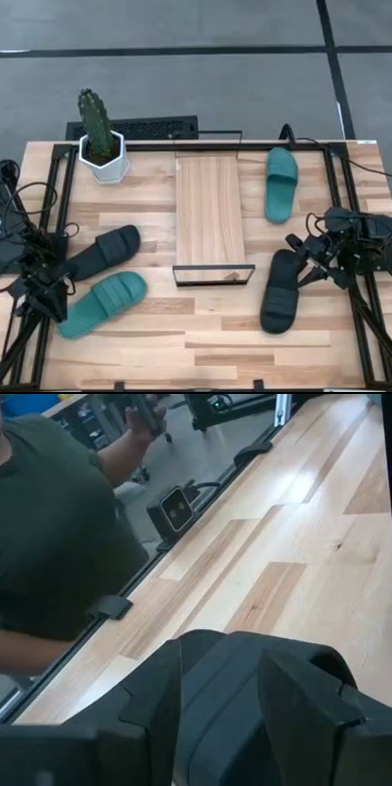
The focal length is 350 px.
In this picture, how far from the camera is point column 367, row 446? In inches, please. Just the number.
16.8
Work out how far point column 132, row 616 is from the camera's viewpoint. In inches, please. Just the number.
14.3
does point column 306, row 615 sit closer to the lens than point column 86, row 413 does
Yes or no?
yes
i need the depth for point column 206, row 472
In inches, please. Just the number.
23.3
